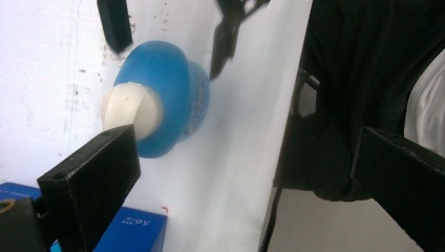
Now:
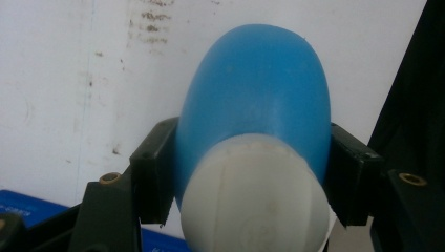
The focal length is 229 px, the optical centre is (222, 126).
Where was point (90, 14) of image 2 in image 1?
[75, 42]
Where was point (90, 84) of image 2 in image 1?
[76, 93]
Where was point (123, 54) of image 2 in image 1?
[100, 69]
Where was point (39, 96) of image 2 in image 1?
[37, 104]
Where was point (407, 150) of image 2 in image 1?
[338, 135]
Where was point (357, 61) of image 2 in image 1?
[268, 63]
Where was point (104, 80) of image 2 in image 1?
[86, 89]
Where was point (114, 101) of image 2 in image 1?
[95, 104]
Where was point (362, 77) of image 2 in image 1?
[274, 74]
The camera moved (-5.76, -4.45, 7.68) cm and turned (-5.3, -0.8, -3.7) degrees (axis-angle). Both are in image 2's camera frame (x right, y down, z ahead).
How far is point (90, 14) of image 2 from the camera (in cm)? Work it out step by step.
Match in image 1: (75, 42)
Lens distortion: small
Corrected for the turn = (75, 42) rotated by (5.3, 0.8, 3.7) degrees = (80, 8)
Disparity in x = 80 - 90 = -10 px
Pixels from centre = 80 - 222 = -142 px
Depth = (focal length * move right - pixels from centre * move ahead) / disparity = (229 * (-5.76) - (-142) * 7.68) / (-10) = (-1319.04 - (-1090.56)) / (-10) = -228.48 / (-10) = 22.8 cm
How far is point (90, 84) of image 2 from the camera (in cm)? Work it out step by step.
Match in image 1: (76, 93)
Lens distortion: small
Corrected for the turn = (76, 93) rotated by (5.3, 0.8, 3.7) degrees = (81, 62)
Disparity in y = 62 - 84 = -22 px
Pixels from centre = 62 - 126 = -64 px
Depth = (focal length * move down - pixels from centre * move ahead) / disparity = (229 * (-4.45) - (-64) * 7.68) / (-22) = (-1019.05 - (-491.52)) / (-22) = -527.53 / (-22) = 24.0 cm
